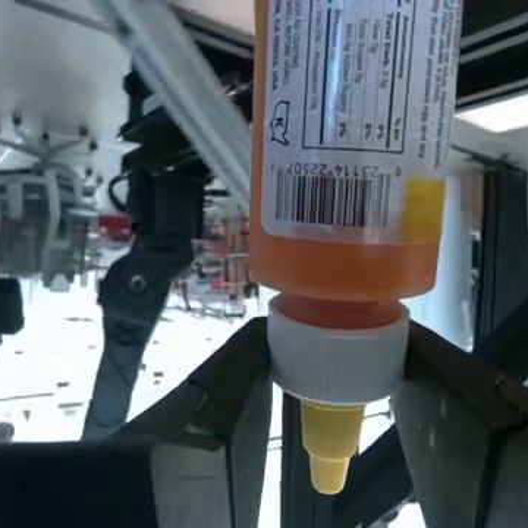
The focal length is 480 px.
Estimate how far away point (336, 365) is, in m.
0.086
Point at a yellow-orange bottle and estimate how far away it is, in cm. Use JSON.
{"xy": [357, 57], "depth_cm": 7.7}
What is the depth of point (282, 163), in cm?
8.3
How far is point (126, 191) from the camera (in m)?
0.443
